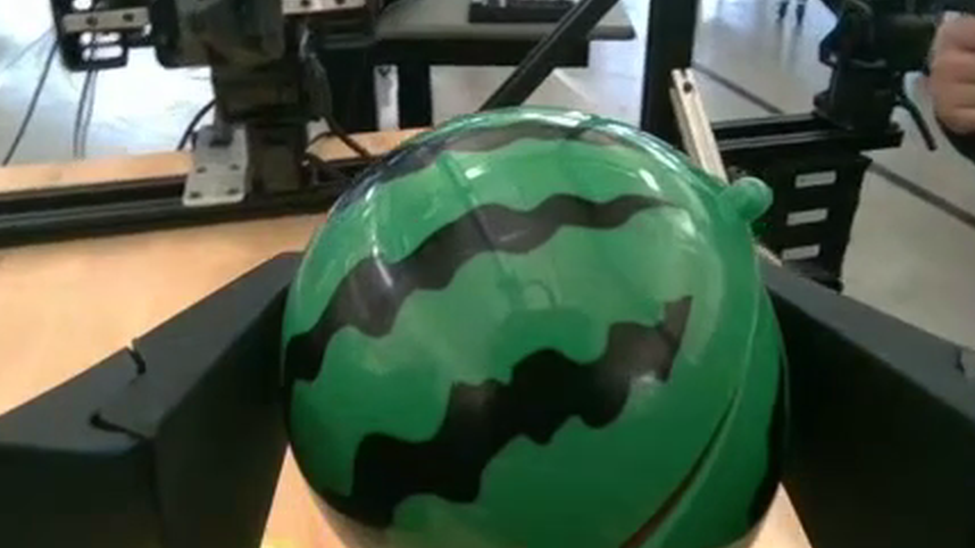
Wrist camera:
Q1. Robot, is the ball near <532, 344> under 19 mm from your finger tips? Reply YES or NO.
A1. NO

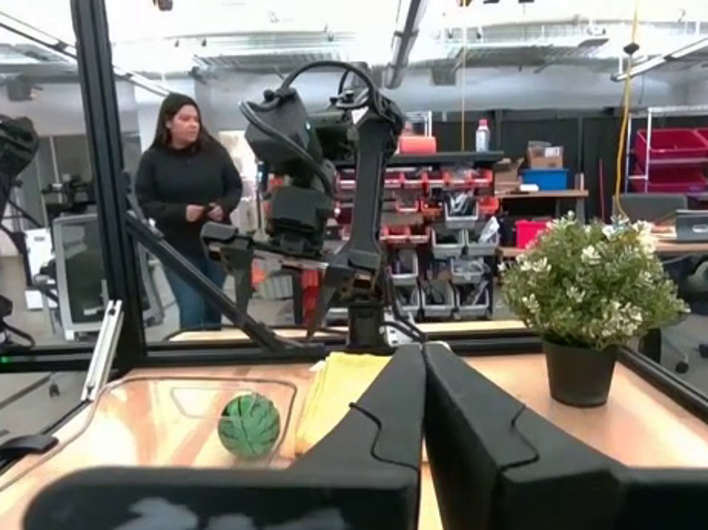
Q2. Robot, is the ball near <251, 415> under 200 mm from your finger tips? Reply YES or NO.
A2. NO

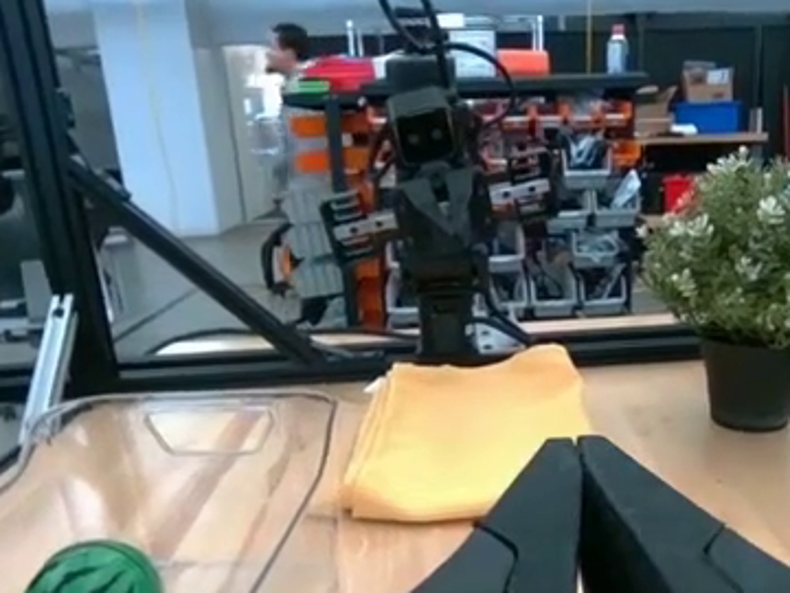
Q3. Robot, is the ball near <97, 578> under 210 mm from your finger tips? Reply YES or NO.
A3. NO

